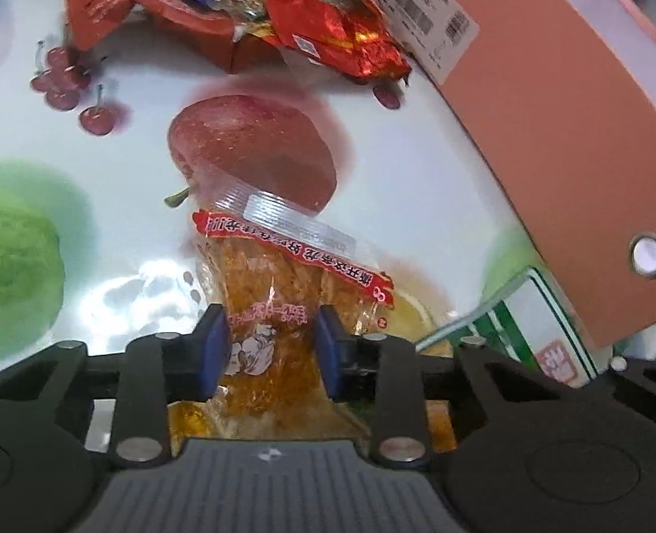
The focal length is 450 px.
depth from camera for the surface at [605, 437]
6.1 cm
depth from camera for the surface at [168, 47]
22.0 cm
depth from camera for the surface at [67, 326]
14.5 cm
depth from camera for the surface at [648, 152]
18.6 cm
